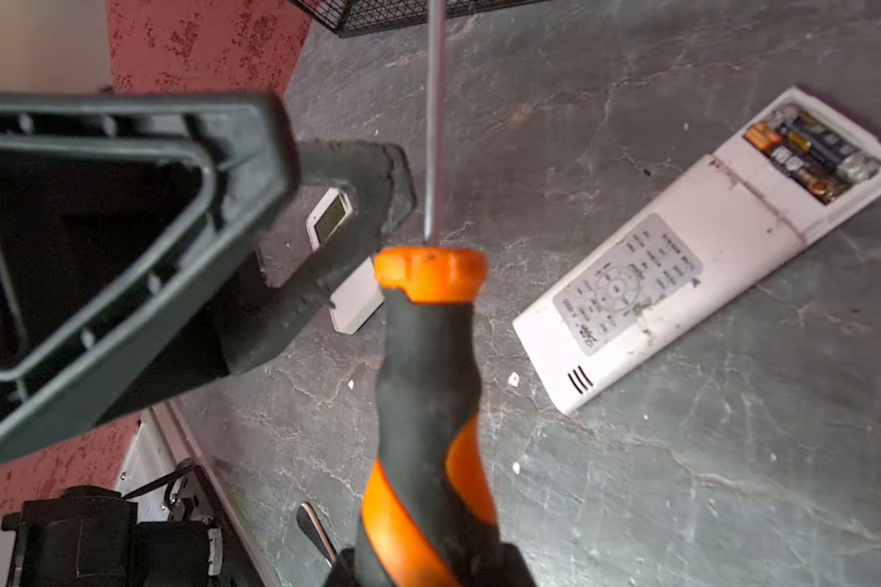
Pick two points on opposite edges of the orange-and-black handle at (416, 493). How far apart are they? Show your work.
Physical size ≈ 2.0 cm
Edges: (365, 493), (490, 493)
Size in pixels = 490 − 365 = 125 px
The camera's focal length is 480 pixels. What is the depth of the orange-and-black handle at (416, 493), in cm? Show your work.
Distance = focal length × physical size / size in pixels = 480 × 2.0 / 125 = 7.7 cm
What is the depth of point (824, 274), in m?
0.182
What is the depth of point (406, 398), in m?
0.075
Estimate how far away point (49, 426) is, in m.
0.088
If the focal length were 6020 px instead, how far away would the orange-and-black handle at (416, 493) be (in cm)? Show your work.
Distance = focal length × physical size / size in pixels = 6020 × 2.0 / 125 = 96.3 cm
